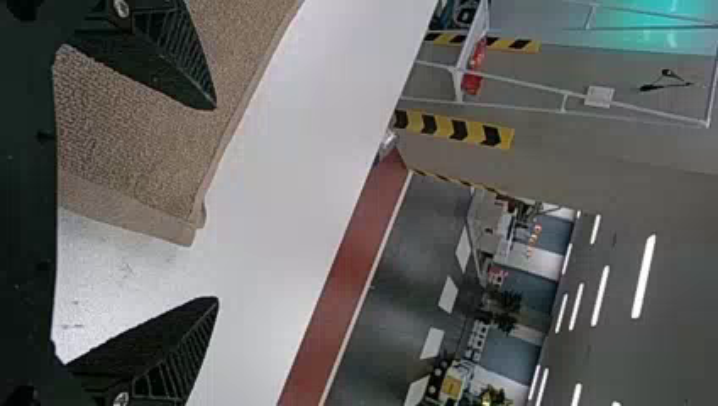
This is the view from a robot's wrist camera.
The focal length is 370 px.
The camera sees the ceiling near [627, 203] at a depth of 218.7 cm.
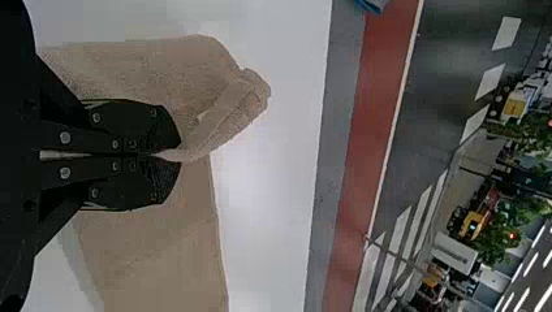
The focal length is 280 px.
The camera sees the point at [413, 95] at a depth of 303.8 cm.
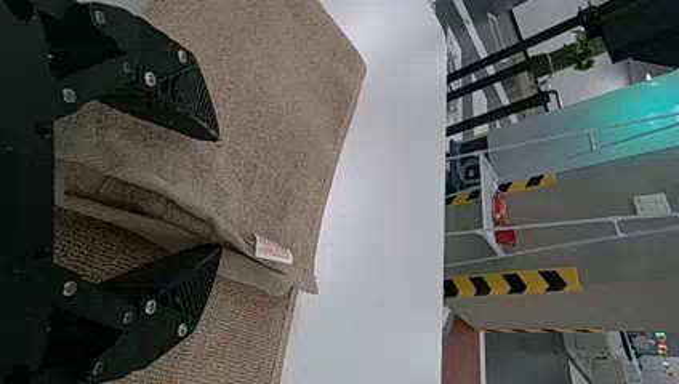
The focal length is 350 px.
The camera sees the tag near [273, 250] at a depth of 20.8 cm.
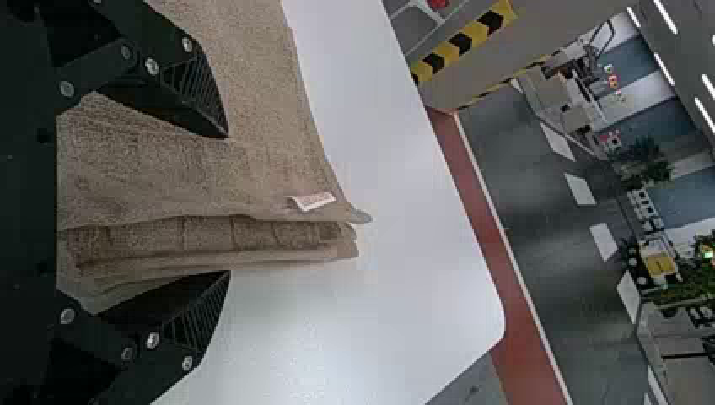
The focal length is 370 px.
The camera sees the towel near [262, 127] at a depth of 25.9 cm.
